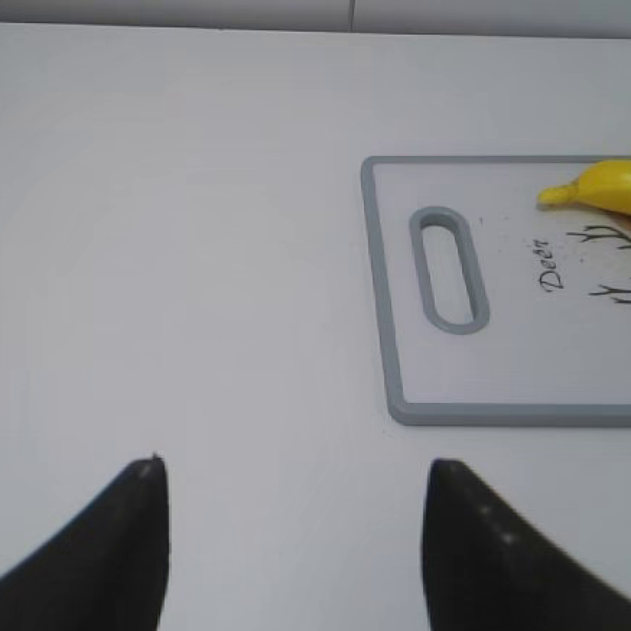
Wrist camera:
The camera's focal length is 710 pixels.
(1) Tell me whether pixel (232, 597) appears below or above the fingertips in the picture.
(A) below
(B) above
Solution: A
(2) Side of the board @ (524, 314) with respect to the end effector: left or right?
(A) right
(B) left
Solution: A
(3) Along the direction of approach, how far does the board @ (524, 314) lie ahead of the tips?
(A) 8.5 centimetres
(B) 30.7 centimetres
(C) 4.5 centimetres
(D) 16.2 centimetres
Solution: B
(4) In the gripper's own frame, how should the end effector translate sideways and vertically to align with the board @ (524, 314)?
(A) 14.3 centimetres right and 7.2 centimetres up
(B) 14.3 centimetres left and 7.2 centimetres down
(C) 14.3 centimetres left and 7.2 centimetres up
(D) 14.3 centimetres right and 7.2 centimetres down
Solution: D
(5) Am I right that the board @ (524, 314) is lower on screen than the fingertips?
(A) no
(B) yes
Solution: A
